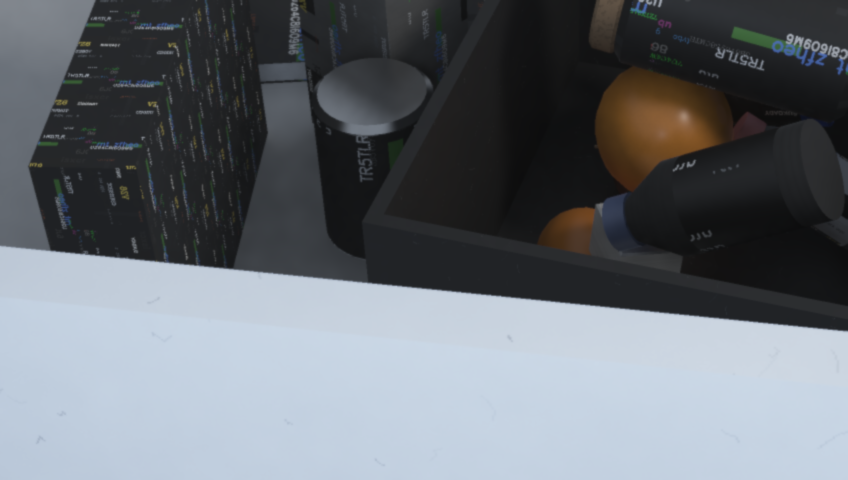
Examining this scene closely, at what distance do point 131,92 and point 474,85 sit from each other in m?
0.197

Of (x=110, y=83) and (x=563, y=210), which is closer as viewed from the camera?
(x=110, y=83)

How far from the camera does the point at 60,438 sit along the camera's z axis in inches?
20.96

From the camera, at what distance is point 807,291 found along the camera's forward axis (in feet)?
3.492

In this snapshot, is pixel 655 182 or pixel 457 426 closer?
pixel 457 426

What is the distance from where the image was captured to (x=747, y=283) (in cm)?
107.2

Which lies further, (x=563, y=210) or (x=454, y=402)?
(x=563, y=210)

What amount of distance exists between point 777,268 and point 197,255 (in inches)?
13.92

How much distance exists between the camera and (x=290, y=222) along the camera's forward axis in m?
1.140

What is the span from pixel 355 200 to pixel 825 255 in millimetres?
292

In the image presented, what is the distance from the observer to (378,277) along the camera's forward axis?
2.966ft

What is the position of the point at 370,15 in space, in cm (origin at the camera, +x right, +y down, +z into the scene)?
(-3.3, -13.8, 108.5)

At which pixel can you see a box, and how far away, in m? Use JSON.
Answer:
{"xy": [154, 134], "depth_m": 0.911}

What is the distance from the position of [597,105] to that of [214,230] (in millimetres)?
301

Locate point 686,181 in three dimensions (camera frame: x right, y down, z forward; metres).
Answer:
(0.136, -0.030, 0.913)

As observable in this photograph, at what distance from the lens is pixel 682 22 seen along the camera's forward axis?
3.153 feet

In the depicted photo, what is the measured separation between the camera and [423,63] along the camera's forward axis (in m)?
1.118

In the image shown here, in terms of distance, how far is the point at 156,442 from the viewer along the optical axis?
1.721ft
